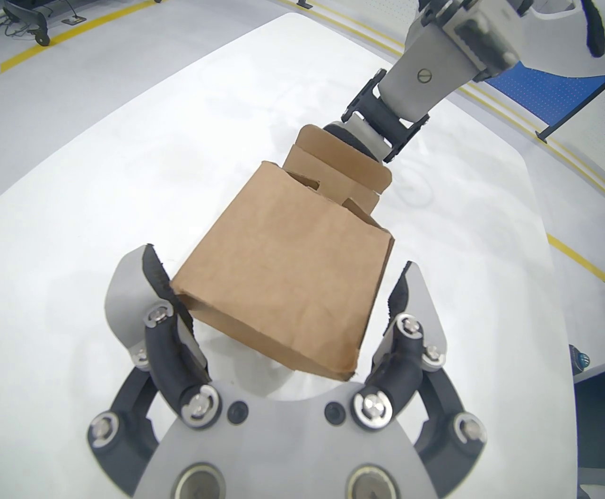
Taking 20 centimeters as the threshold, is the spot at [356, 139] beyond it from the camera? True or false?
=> False.
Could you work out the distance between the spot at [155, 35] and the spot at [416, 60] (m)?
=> 2.009 meters.
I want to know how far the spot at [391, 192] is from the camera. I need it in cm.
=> 27.3 centimeters.
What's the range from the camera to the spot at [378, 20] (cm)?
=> 206.7 centimeters.
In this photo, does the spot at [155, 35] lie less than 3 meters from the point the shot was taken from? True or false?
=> True.
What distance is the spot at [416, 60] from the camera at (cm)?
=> 12.3 centimeters.
